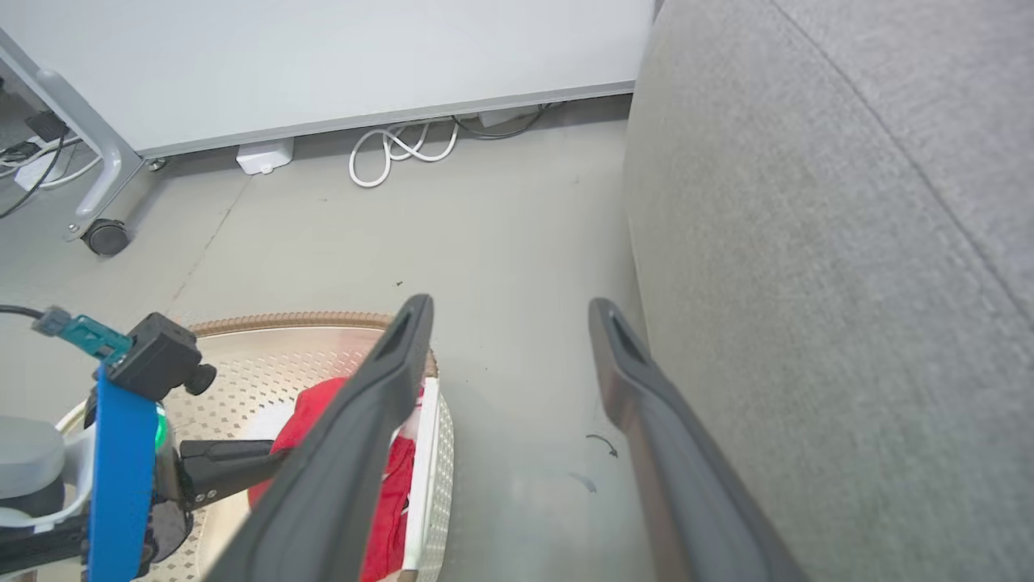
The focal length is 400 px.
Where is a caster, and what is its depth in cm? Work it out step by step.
Pixel: (105, 236)
Edge pixels: (93, 251), (122, 222)
Size in pixels = sqrt((122 - 93)**2 + (251 - 222)**2) = 41 px
True size ~ 6.6 cm
Depth = focal length * true size / size in pixels = 400 * 6.6 / 41 = 64.4 cm
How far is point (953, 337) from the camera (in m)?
0.09
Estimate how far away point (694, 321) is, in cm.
21.2
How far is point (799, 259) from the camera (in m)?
0.13
